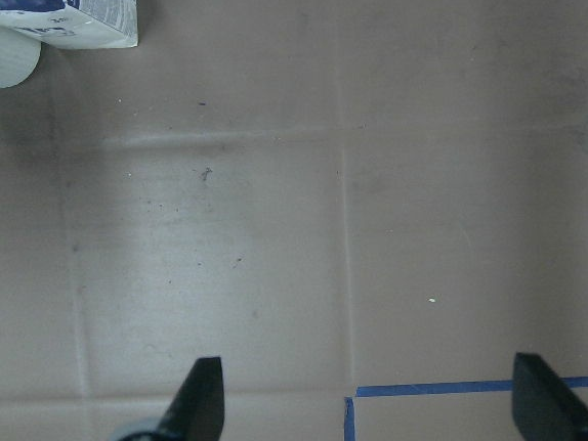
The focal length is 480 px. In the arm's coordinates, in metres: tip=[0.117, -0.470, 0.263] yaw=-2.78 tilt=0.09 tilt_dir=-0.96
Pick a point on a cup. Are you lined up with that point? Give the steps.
Cup: pixel (13, 61)
Going straight down, the gripper lands at: (351, 251)
Error right in the image ≈ -0.276 m
Error up in the image ≈ 0.170 m
Image right, in the arm's axes = (cos(yaw), sin(yaw)) = (cos(-2.78), sin(-2.78)) = (-0.935, -0.354)
Image up, in the arm's axes = (-sin(yaw), cos(yaw)) = (0.354, -0.935)
Move = error right × image right + error up × image up = -0.276 × (-0.935, -0.354) + 0.170 × (0.354, -0.935) = (0.318, -0.061) m
Target = tip + move = (0.117, -0.470) + (0.318, -0.061) = (0.435, -0.531) m
Distance to move = √(0.318² + (-0.061)²) = 0.324 m
Lined up (within 0.02 m)? 0.324 ≥ 0.02, so no
